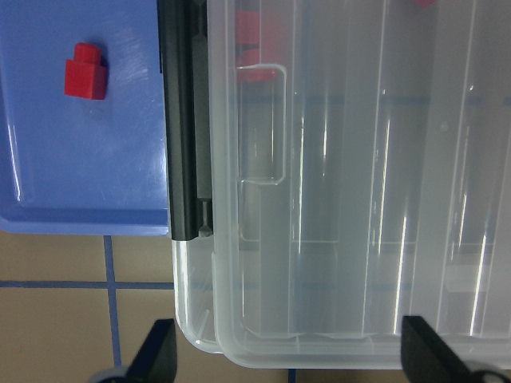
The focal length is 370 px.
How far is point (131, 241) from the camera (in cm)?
48.0
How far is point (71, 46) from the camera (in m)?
0.43
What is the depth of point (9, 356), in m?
0.52
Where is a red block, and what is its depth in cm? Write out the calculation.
Pixel: (85, 75)
Opposite edges: (85, 43), (85, 97)
Size in pixels = 97 - 43 = 54 px
Physical size ~ 5.9 cm
Distance = focal length * physical size / size in pixels = 370 * 5.9 / 54 = 40.4 cm
